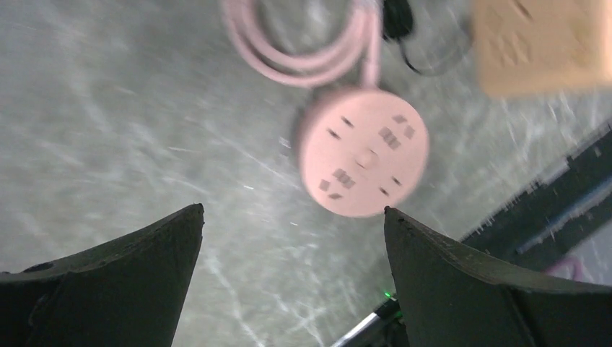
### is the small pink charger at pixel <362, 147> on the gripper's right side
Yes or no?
Yes.

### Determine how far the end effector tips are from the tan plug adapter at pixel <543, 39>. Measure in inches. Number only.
4.9

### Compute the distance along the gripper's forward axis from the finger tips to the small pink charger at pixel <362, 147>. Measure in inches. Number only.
3.2

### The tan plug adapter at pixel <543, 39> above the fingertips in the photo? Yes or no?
Yes.

